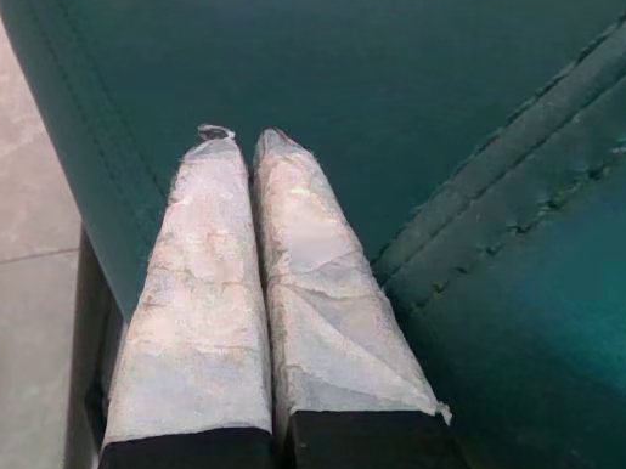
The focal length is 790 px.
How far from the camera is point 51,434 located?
0.798 m

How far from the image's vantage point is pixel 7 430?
78.9 centimetres

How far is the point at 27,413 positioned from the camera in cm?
80.7

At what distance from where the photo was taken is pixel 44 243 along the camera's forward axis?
97.3cm

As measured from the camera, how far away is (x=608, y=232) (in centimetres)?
8.7
